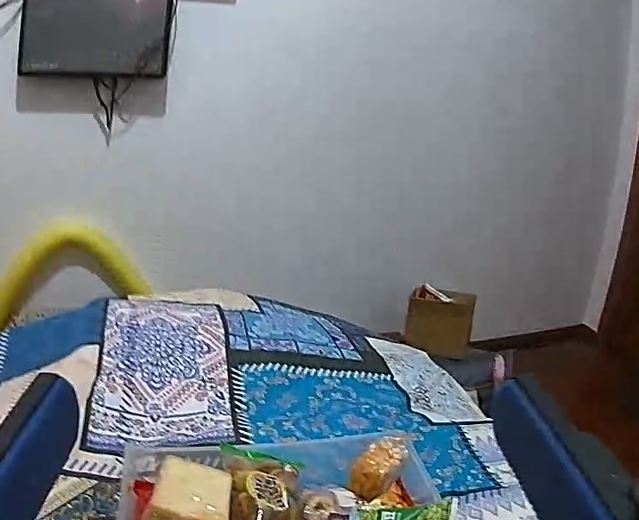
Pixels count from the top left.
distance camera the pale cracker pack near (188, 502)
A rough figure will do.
About 1 ft.
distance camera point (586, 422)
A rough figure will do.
About 6 ft.
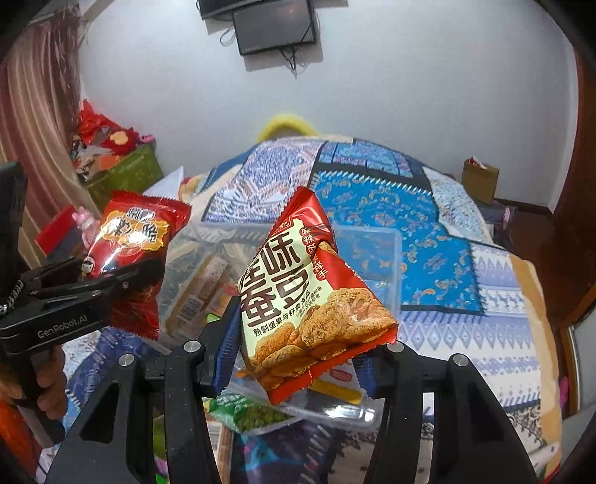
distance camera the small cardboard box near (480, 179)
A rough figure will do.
About 3 ft.
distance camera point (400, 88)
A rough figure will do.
About 3 ft.
